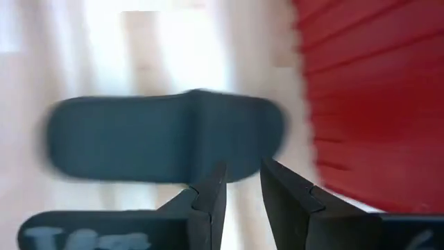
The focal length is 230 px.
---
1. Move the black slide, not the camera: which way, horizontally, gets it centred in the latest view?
right
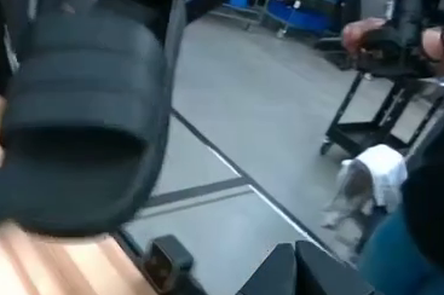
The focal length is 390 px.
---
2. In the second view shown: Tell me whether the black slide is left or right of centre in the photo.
left
